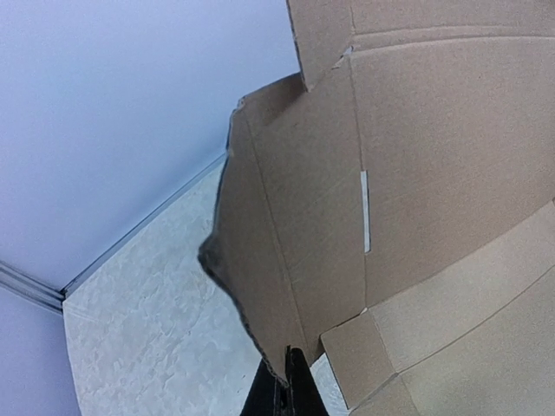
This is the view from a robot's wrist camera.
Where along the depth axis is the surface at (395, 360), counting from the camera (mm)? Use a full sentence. The distance from the camera to the surface at (395, 360) is 213 millimeters.
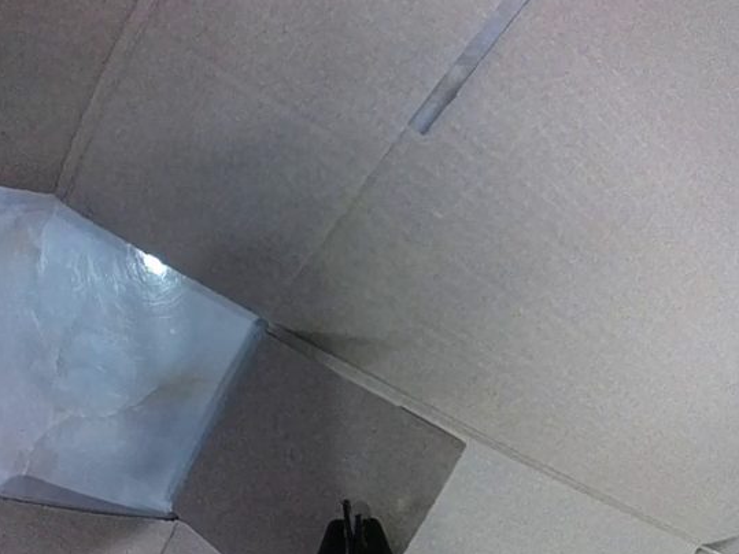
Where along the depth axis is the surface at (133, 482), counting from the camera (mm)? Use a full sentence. The distance from the camera to the surface at (133, 482) is 112 millimeters.
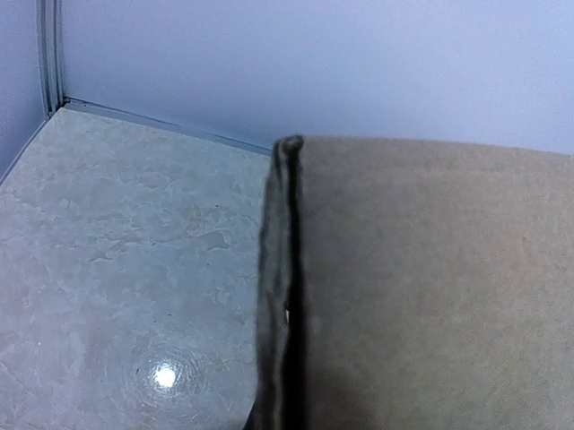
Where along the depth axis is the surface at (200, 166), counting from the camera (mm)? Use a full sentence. The distance from the camera to the surface at (200, 166) is 473 millimeters.
